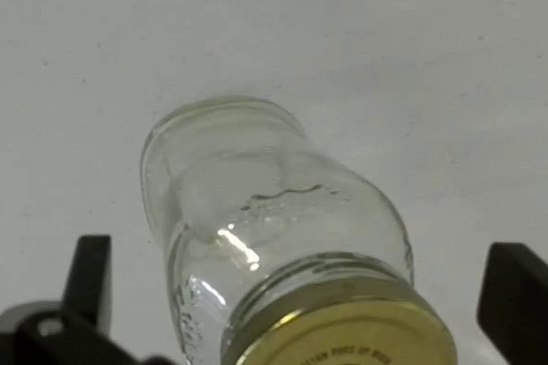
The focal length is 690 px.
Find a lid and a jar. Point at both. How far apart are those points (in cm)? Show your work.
Lid: at (340, 356), depth ~ 18.2 cm
Jar: at (279, 205), depth ~ 21.4 cm
Offset in the image plane ~ 4.1 cm
Depth offset = 21.4 - 18.2 = 3.2 cm
Total distance = sqrt(offset in the image plane**2 + depth offset**2) = sqrt(4.1**2 + 3.2**2) = 5.2 cm
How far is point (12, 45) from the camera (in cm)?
31.5
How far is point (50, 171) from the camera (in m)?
0.339
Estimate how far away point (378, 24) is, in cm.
33.3
